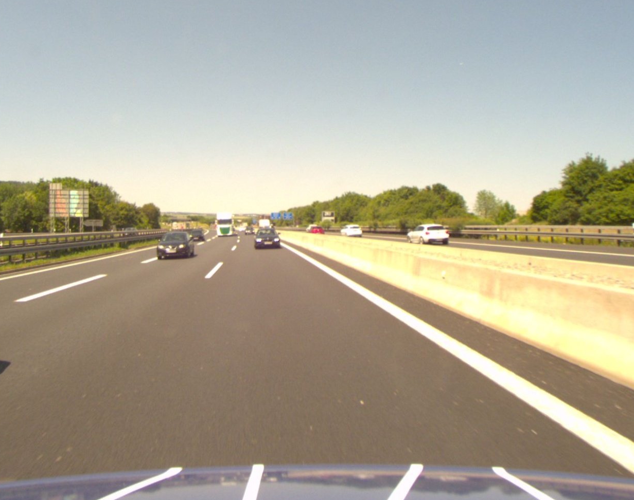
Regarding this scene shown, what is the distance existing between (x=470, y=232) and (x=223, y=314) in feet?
124

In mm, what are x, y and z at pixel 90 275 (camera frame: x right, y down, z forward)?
(-8820, 977, 17061)

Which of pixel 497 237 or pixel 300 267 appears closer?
pixel 300 267

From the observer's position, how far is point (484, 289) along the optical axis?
297 inches

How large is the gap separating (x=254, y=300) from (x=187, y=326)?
9.17 ft

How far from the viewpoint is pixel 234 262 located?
21.5 meters

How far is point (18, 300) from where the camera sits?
1094 centimetres

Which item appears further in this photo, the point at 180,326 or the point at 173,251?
the point at 173,251

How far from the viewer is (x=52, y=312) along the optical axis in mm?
9223

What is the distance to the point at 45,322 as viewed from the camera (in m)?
8.19

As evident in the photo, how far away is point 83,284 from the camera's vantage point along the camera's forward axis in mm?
13924

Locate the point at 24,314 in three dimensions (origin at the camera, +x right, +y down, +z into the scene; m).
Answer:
(-6.11, 1.34, 9.03)

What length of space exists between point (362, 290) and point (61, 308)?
7.10 m

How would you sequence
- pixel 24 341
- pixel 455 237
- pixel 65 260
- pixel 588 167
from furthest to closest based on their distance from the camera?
1. pixel 588 167
2. pixel 455 237
3. pixel 65 260
4. pixel 24 341

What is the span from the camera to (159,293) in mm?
11894

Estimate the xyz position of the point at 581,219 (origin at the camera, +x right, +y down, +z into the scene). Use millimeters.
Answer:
(34219, -4240, 67418)

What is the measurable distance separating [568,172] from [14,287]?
71.8 meters

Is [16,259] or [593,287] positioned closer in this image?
[593,287]

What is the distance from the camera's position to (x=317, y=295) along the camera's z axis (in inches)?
437

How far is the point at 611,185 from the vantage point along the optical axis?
64.6 m

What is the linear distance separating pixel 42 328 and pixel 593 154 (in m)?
75.6

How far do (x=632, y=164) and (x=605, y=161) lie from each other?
470 centimetres

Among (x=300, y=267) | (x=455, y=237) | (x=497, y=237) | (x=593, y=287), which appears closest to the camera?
(x=593, y=287)
